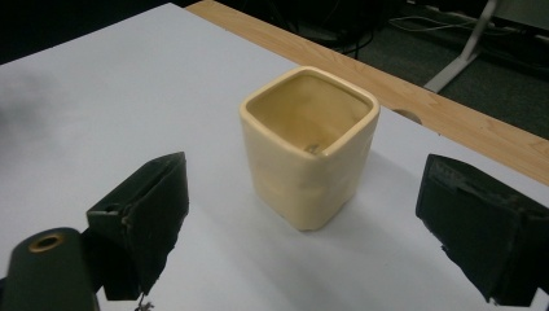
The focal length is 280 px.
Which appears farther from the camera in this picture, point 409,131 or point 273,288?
point 409,131

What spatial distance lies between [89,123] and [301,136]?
285mm

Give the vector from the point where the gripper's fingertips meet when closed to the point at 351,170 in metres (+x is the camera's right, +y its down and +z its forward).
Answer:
(0.051, 0.005, 0.106)

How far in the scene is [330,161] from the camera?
0.588ft

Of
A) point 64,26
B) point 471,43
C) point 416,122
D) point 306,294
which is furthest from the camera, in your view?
point 471,43

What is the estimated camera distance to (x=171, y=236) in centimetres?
8.0

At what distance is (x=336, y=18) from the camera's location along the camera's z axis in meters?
1.55

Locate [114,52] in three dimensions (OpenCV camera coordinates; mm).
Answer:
(-276, -178, 485)

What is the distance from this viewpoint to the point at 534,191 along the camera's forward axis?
273mm

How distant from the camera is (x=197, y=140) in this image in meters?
0.34

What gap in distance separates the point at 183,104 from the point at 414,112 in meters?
0.32

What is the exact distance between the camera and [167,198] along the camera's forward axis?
0.254ft

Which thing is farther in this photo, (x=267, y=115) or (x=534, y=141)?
(x=534, y=141)

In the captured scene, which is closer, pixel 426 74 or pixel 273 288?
pixel 273 288

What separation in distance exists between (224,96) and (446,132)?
294mm

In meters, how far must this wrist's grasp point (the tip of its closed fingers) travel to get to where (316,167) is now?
0.07

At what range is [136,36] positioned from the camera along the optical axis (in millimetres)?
518

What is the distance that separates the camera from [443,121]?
36.9cm

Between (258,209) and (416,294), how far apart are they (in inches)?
5.89

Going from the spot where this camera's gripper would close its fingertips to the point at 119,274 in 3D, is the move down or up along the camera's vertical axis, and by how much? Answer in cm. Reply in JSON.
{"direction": "down", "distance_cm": 2.1}

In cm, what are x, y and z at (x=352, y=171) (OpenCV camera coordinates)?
(6.2, 1.3, 22.2)

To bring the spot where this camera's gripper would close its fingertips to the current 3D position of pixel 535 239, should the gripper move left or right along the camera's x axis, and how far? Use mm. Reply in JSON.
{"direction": "right", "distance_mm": 46}

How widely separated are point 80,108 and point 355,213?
0.39m

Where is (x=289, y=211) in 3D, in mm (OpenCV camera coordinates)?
(13, 47, 236)

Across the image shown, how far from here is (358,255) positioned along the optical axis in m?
0.24

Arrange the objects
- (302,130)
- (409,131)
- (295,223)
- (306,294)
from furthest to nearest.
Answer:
(409,131)
(302,130)
(295,223)
(306,294)

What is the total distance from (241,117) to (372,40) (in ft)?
5.61
